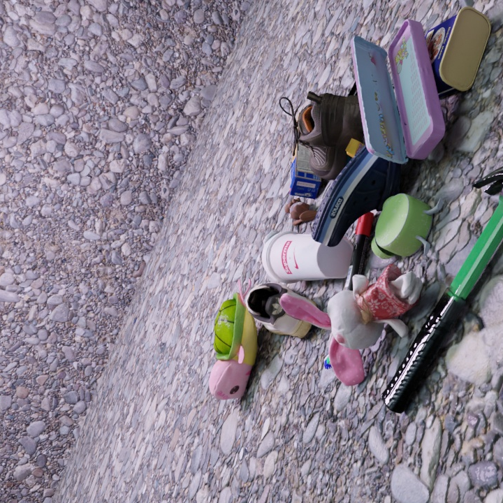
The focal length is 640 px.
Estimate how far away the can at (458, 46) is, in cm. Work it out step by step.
Edges: (464, 6), (464, 92)
Real span across the view: about 12.4 cm
Span in pixels = 92 - 6 = 86 px
Depth = focal length * real span / span in pixels = 640 * 12.4 / 86 = 92.3 cm
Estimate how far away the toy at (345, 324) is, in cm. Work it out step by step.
Edges: (328, 356), (422, 282)
Real span across the view: about 15.6 cm
Span in pixels = sqrt((422 - 328)^2 + (356 - 282)^2) = 120 px
Depth = focal length * real span / span in pixels = 640 * 15.6 / 120 = 83.2 cm
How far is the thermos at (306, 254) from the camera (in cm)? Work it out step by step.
Edges: (261, 254), (349, 264)
Real span across the view: about 15.3 cm
Span in pixels = sqrt((349 - 261)^2 + (264 - 254)^2) = 89 px
Depth = focal length * real span / span in pixels = 640 * 15.3 / 89 = 110.0 cm
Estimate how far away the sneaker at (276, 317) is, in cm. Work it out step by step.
Edges: (246, 293), (311, 328)
Real span across the view: about 13.2 cm
Span in pixels = sqrt((311 - 246)^2 + (328 - 293)^2) = 74 px
Depth = focal length * real span / span in pixels = 640 * 13.2 / 74 = 114.2 cm
